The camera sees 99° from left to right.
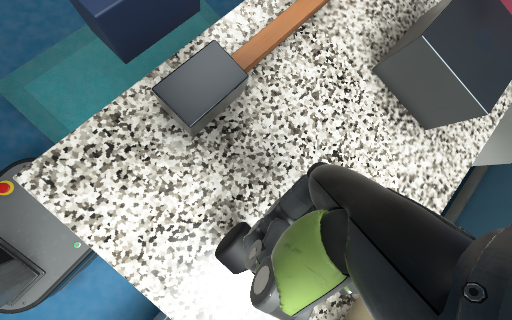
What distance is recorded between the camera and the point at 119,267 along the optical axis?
21.6 cm

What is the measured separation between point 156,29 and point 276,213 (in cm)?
22.5

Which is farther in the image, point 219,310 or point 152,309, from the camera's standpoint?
point 152,309

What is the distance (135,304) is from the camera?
96.8cm

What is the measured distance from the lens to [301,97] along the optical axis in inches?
11.06

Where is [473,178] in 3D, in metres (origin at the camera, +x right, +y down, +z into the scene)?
(1.434, 0.122, 1.446)

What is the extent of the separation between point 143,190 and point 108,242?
5.8 centimetres

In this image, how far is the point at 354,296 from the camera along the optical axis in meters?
0.268

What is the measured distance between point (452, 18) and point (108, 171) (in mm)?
414

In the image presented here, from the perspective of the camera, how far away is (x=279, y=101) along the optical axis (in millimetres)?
273

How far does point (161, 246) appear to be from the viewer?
22.6cm

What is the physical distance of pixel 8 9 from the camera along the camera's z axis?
3.218 ft

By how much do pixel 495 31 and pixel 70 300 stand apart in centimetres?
145.3

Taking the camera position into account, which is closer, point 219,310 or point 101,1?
point 101,1

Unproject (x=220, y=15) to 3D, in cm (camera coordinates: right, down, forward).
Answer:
(-19.5, -79.4, 120.5)

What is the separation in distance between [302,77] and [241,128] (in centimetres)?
10.7

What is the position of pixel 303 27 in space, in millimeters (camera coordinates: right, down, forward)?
(63, -177, 293)

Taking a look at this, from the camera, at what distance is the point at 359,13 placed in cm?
31.7

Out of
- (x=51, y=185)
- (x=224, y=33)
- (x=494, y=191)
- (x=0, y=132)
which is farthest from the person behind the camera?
(x=494, y=191)

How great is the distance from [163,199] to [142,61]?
1077mm

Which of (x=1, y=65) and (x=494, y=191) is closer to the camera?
(x=1, y=65)

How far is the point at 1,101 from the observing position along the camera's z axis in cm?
93.8

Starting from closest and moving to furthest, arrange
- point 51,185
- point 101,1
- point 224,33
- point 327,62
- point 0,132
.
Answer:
1. point 101,1
2. point 51,185
3. point 224,33
4. point 327,62
5. point 0,132
